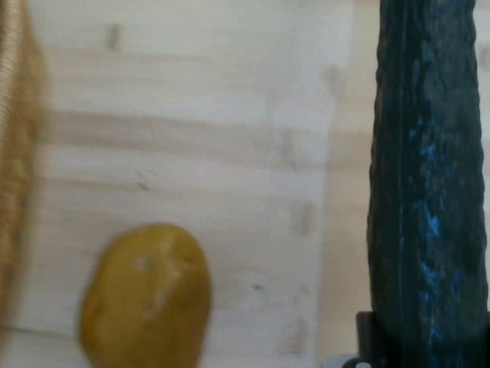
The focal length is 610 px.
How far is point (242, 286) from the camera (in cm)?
35.0
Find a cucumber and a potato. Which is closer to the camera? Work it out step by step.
Cucumber: at (429, 220), depth ≈ 15.8 cm
Potato: at (145, 309), depth ≈ 29.5 cm
Comparison: 15.8 < 29.5
Closer: cucumber
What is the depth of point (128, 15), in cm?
42.1
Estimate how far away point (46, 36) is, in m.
0.419
